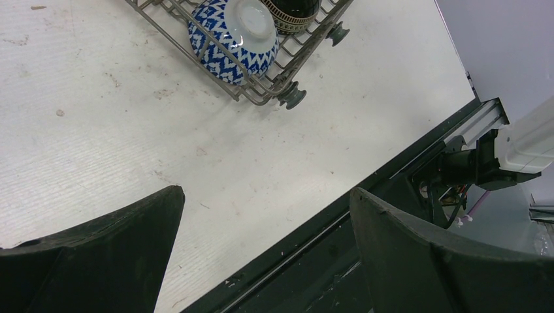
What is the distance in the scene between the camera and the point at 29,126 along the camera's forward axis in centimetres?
26.5

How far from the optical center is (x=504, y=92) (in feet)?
2.180

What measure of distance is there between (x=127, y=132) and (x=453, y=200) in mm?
573

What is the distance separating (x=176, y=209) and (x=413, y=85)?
542mm

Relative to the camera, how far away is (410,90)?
540 mm

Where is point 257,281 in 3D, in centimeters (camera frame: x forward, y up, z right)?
(34.9, -15.0, -2.2)

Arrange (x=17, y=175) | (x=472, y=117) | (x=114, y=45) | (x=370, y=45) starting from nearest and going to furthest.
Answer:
(x=17, y=175) < (x=114, y=45) < (x=370, y=45) < (x=472, y=117)

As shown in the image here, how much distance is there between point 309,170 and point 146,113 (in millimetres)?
224

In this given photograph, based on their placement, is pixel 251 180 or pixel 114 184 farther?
pixel 251 180

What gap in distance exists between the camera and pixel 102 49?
11.93 inches

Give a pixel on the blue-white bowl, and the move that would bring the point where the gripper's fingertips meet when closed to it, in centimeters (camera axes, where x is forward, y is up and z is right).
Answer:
(235, 38), offset (16.1, 15.1, -3.9)

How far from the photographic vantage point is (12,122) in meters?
0.260

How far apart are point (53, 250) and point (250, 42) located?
0.975 ft

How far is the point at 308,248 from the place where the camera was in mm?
388

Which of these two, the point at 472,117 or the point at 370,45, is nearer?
the point at 370,45

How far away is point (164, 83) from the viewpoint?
12.96 inches

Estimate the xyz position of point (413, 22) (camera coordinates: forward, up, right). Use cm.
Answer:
(57.9, 28.5, 28.6)

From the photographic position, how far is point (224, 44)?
12.22 inches
